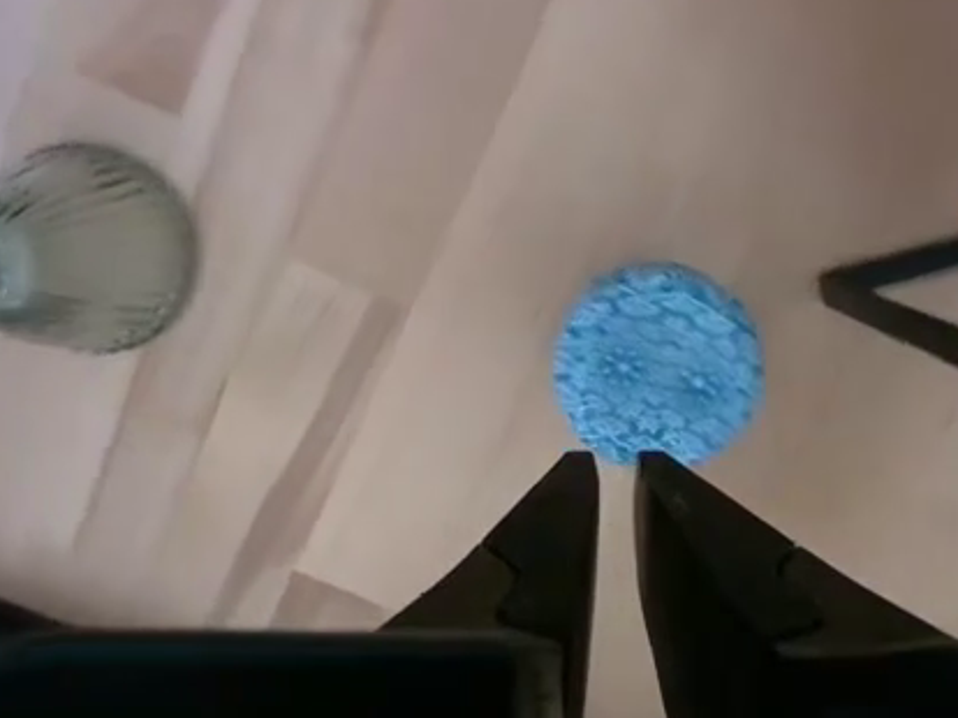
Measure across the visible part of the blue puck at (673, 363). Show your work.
Physical size ≈ 6.1 cm
Edges: (551, 363), (760, 363)
Size in pixels = 760 − 551 = 209 px
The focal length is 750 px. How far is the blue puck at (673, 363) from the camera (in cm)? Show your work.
Distance from the camera = focal length × physical size ÷ size in pixels = 750 × 6.1 ÷ 209 = 21.9 cm
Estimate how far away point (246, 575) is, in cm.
27.6
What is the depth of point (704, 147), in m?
0.246
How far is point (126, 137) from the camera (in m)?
0.243
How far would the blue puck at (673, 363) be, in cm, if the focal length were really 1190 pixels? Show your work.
Distance from the camera = focal length × physical size ÷ size in pixels = 1190 × 6.1 ÷ 209 = 34.7 cm
